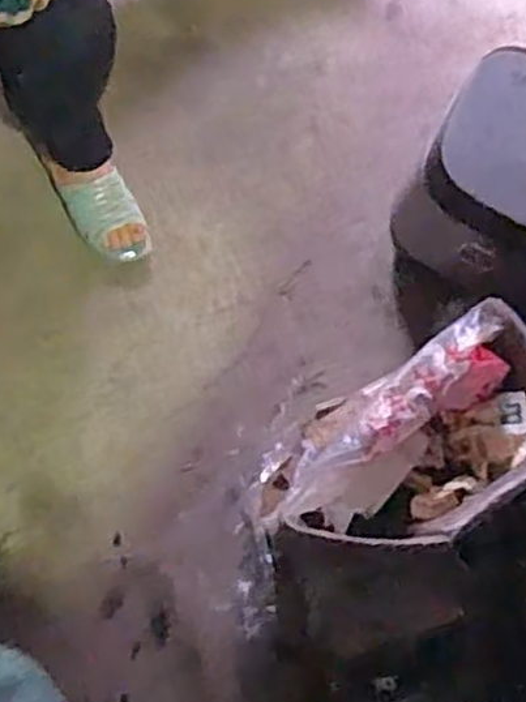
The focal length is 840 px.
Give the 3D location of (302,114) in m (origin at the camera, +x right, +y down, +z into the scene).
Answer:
(0.064, -0.402, 1.419)

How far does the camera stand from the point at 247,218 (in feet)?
4.299

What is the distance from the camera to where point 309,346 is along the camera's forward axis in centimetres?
125.7

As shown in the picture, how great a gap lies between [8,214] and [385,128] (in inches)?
25.33

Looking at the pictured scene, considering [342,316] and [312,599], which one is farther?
[342,316]

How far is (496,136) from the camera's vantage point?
1211mm

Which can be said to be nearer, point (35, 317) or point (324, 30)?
point (35, 317)

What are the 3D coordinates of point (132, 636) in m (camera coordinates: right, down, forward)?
(-0.159, 0.337, 1.027)

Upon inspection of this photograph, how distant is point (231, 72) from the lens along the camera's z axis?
142.7 centimetres

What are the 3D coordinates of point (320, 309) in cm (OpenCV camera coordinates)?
(8.1, -6.5, 127.9)

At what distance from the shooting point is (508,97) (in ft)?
3.967

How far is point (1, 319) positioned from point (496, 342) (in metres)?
0.656

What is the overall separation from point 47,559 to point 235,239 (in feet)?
1.785

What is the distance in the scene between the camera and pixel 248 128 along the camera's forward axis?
1.393 m

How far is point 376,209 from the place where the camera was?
4.418ft

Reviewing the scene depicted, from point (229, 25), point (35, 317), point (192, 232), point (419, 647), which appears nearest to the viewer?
point (419, 647)

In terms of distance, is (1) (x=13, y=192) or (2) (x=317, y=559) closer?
(2) (x=317, y=559)

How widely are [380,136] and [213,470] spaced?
640 millimetres

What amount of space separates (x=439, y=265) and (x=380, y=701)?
1.924 feet

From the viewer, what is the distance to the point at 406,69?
59.06 inches

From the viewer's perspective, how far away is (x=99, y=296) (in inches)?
47.18

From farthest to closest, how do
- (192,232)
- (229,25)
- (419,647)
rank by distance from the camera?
1. (229,25)
2. (192,232)
3. (419,647)

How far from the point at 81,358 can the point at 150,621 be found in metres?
0.357
